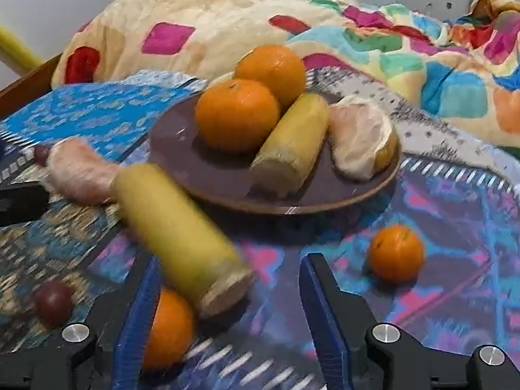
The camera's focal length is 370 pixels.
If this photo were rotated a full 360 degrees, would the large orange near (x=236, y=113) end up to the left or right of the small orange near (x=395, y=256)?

left

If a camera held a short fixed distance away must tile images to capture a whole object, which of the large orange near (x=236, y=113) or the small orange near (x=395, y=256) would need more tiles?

the large orange

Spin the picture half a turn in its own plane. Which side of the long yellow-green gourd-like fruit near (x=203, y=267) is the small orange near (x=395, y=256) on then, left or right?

left

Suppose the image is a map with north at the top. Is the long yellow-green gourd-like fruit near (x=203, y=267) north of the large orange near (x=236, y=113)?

no

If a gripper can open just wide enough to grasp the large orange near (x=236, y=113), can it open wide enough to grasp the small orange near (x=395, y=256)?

yes

